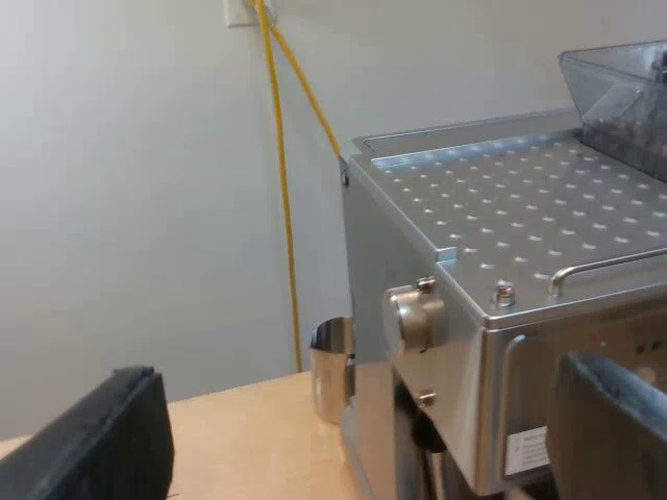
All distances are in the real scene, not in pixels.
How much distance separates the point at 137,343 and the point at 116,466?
1.14 m

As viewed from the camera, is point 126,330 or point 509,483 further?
point 126,330

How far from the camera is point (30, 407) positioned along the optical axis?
1.16 meters

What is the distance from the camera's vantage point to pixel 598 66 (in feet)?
1.28

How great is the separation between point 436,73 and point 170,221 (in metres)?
0.55

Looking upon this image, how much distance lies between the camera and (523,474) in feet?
0.99

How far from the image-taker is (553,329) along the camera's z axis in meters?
0.26

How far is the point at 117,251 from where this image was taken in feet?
3.58

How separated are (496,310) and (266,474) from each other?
425 mm

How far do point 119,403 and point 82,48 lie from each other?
982 mm

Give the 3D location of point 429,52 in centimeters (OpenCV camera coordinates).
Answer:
(15.7, -38.1, 113.4)

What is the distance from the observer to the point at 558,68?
1234 mm

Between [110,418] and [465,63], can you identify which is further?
[465,63]

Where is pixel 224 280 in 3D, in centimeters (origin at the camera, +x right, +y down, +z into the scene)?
(-21.9, 2.8, 117.9)

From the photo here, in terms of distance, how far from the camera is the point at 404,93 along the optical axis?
115.4 cm

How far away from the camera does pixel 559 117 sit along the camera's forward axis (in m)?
0.48

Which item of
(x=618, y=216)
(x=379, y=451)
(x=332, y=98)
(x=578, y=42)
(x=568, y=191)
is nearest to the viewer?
(x=618, y=216)

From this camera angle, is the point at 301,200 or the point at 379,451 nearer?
the point at 379,451

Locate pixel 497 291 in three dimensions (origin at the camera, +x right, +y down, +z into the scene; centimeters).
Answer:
(6.6, 1.1, 26.6)

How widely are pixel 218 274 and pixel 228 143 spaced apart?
0.807ft

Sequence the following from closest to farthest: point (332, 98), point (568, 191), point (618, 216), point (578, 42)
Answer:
point (618, 216) < point (568, 191) < point (332, 98) < point (578, 42)

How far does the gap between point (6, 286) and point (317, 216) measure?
1.779ft

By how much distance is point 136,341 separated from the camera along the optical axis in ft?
3.85
